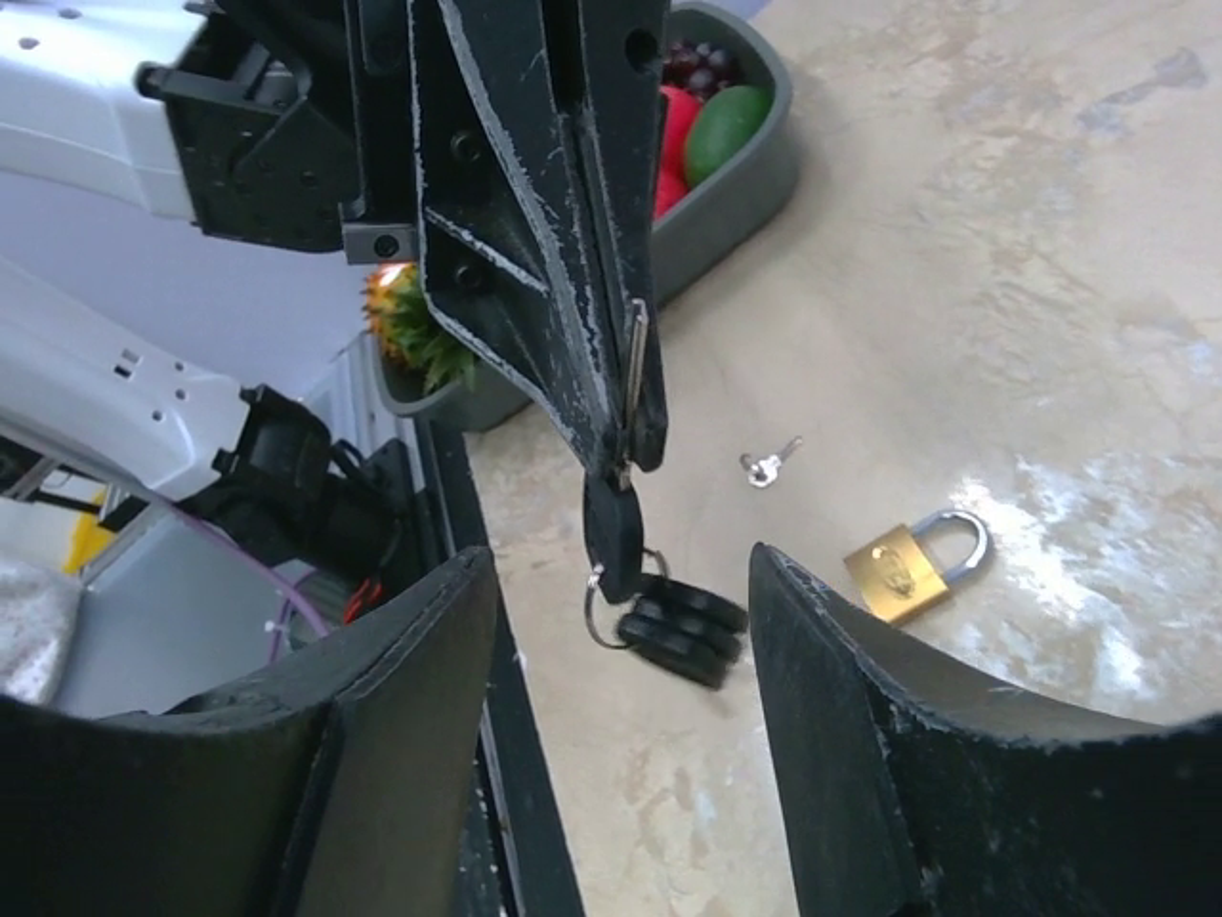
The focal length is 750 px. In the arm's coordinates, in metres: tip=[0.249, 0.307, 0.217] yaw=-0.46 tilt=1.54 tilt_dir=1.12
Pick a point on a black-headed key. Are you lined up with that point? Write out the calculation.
Black-headed key: at (611, 516)
Where the gripper would land if lowered straight down: (619, 560)
Error right in the image ≈ 0.005 m
Error up in the image ≈ 0.003 m
Image right, in the arm's axes = (cos(yaw), sin(yaw)) = (cos(-0.46), sin(-0.46)) = (0.896, -0.444)
Image up, in the arm's axes = (-sin(yaw), cos(yaw)) = (0.444, 0.896)
Move = error right · image right + error up · image up = 0.005 · (0.896, -0.444) + 0.003 · (0.444, 0.896) = (0.006, 0.000) m
New position = tip + move = (0.249, 0.307) + (0.006, 0.000) = (0.255, 0.307) m
Distance to move = √(0.006² + 0.000²) = 0.006 m
Lined up (within 0.02 m)? 0.006 < 0.02, so yes
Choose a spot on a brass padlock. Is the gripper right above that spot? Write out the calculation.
Brass padlock: at (917, 564)
Where the gripper would land if lowered straight down: (619, 560)
Error right in the image ≈ 0.024 m
Error up in the image ≈ 0.084 m
Image right, in the arm's axes = (cos(yaw), sin(yaw)) = (cos(-0.46), sin(-0.46)) = (0.896, -0.444)
Image up, in the arm's axes = (-sin(yaw), cos(yaw)) = (0.444, 0.896)
Move = error right · image right + error up · image up = 0.024 · (0.896, -0.444) + 0.084 · (0.444, 0.896) = (0.059, 0.065) m
New position = tip + move = (0.249, 0.307) + (0.059, 0.065) = (0.308, 0.372) m
Distance to move = √(0.059² + 0.065²) = 0.088 m
Lined up (within 0.02 m)? 0.088 ≥ 0.02, so no
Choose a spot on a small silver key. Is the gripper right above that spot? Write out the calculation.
Small silver key: at (770, 461)
Where the gripper would land if lowered straight down: (619, 560)
Error right in the image ≈ -0.035 m (as if seen from straight overhead; perspective puts the point's pixel right of the landing spot)
Error up in the image ≈ 0.169 m
Image right, in the arm's axes = (cos(yaw), sin(yaw)) = (cos(-0.46), sin(-0.46)) = (0.896, -0.444)
Image up, in the arm's axes = (-sin(yaw), cos(yaw)) = (0.444, 0.896)
Move = error right · image right + error up · image up = -0.035 · (0.896, -0.444) + 0.169 · (0.444, 0.896) = (0.044, 0.167) m
New position = tip + move = (0.249, 0.307) + (0.044, 0.167) = (0.293, 0.474) m
Distance to move = √(0.044² + 0.167²) = 0.173 m
Lined up (within 0.02 m)? 0.173 ≥ 0.02, so no
